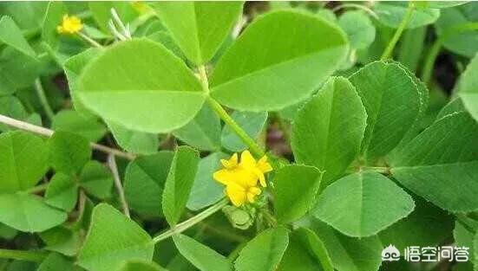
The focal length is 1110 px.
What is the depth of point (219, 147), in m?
0.194
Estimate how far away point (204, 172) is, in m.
0.190
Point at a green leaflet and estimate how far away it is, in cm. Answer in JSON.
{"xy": [279, 62], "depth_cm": 15.5}
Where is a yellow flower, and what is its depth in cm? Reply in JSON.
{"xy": [243, 177], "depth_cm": 17.1}
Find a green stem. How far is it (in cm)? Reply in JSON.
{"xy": [228, 117], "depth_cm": 16.4}
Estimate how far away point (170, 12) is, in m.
0.155
